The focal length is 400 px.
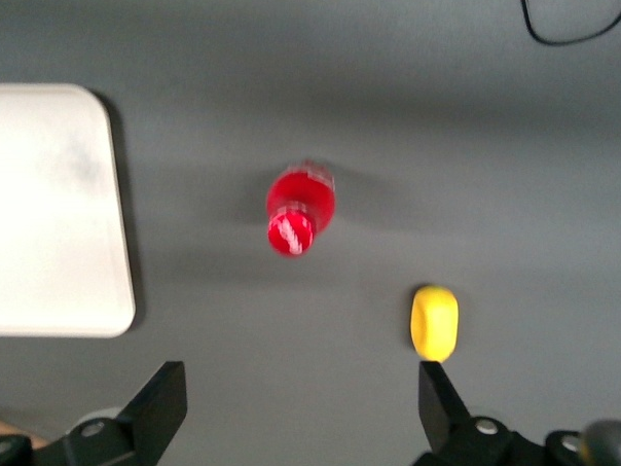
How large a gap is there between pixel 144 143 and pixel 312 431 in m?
0.384

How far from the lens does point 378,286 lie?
429mm

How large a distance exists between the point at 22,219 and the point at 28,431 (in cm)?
27.8

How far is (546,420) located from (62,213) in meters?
0.603

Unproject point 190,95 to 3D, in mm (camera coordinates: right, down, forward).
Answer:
(-115, -132, 382)

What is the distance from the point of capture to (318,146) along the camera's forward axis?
1.282 feet

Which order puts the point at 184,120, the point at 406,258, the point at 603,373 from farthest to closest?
the point at 603,373
the point at 406,258
the point at 184,120

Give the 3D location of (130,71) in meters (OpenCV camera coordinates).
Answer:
(-0.171, -0.154, 0.379)

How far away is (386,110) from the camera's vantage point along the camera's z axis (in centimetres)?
37.8

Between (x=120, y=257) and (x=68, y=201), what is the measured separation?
3.06 inches

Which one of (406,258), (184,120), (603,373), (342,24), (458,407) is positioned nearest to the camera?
(458,407)

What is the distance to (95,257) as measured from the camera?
1.418 ft

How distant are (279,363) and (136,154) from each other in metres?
0.275

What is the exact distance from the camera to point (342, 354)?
45.4 centimetres

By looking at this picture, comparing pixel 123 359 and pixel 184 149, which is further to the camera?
pixel 123 359

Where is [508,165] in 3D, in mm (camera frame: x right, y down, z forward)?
(197, -68, 387)

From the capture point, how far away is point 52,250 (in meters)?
0.433

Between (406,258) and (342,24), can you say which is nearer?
(342,24)

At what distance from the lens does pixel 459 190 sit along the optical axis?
1.300 feet

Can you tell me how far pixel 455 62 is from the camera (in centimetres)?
36.4

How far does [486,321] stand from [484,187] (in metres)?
0.152

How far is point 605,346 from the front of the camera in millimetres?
438

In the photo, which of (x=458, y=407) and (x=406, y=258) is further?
(x=406, y=258)
